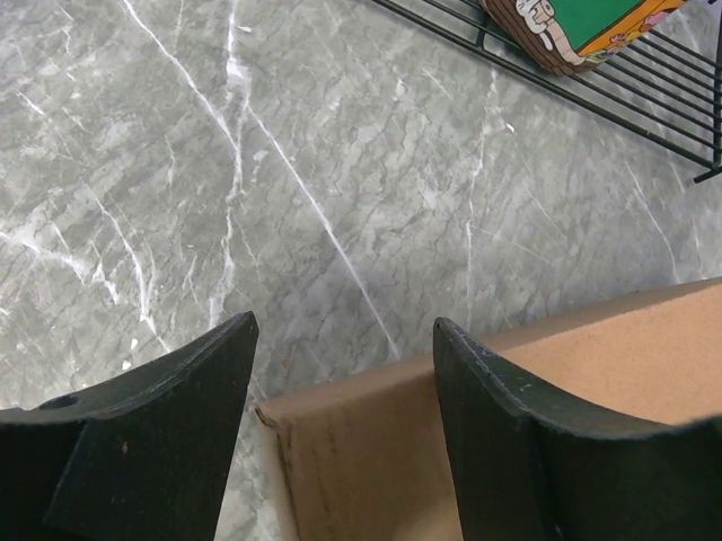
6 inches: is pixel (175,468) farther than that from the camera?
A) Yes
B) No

B

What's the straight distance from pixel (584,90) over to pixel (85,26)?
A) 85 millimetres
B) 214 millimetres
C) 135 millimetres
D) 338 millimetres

D

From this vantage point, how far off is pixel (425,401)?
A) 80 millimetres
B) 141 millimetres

B

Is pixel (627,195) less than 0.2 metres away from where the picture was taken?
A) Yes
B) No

B

